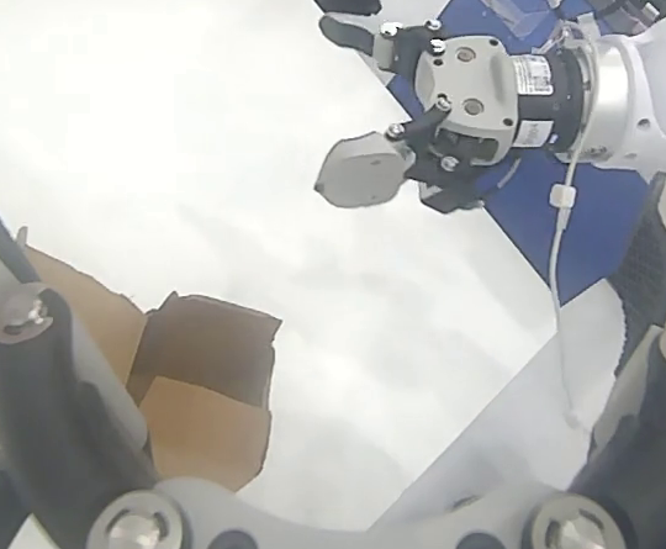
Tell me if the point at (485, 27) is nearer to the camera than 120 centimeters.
Yes

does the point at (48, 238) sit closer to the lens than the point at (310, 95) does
Yes

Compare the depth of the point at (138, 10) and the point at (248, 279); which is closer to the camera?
The point at (248, 279)

